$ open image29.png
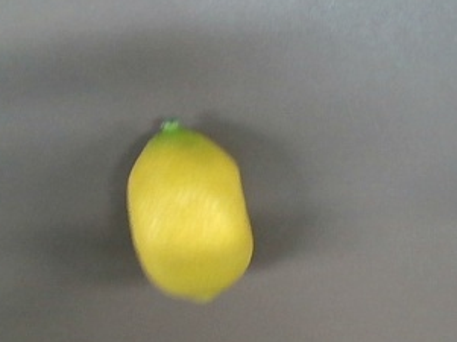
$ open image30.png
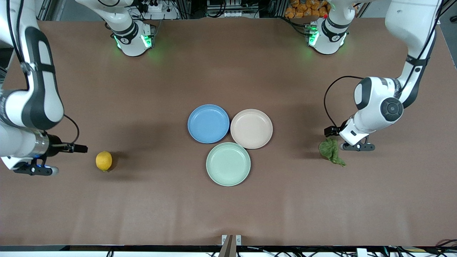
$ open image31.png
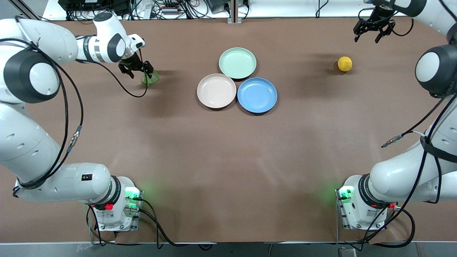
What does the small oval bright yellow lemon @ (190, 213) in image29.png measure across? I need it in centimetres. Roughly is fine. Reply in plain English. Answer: Approximately 6 centimeters.
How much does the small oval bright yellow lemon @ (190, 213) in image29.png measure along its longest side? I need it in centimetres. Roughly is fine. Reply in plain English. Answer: Somewhere around 10 centimeters.
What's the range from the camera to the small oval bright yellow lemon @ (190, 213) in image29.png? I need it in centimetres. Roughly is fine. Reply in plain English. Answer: It's 29 centimeters away.
